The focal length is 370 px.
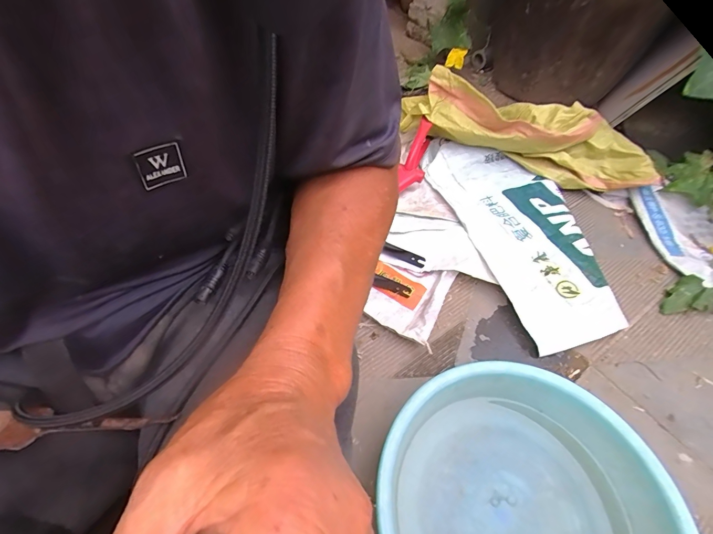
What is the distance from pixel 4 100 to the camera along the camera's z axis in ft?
0.425

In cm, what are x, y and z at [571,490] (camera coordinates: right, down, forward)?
(31.7, 33.0, 54.2)

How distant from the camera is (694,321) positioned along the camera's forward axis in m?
0.728

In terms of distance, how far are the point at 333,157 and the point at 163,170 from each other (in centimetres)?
10.5

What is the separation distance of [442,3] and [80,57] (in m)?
1.358

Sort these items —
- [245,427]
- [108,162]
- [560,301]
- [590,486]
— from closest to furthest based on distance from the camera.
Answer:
[245,427], [108,162], [590,486], [560,301]

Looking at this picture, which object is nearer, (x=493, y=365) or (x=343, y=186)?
(x=343, y=186)

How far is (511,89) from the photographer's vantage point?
1229 mm

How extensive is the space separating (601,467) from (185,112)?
0.674 metres

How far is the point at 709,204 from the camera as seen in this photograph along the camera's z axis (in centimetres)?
85.5

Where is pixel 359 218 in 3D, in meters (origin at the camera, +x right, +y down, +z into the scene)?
(0.002, -0.033, 0.248)

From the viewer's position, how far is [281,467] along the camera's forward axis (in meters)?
0.109

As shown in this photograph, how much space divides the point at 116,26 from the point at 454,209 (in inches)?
34.55

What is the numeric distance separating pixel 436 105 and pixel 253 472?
1063 mm

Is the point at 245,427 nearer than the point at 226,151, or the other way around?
the point at 245,427

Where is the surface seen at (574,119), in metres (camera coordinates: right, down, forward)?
(0.508, -0.345, 0.856)

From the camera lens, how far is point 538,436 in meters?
0.589

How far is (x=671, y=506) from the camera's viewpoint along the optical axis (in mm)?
458

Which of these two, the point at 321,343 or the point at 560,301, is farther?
the point at 560,301

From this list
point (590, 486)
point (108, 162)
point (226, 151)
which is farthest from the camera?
point (590, 486)

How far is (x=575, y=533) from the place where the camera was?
0.512 meters

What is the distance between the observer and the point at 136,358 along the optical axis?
9.73 inches

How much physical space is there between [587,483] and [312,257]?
584 millimetres
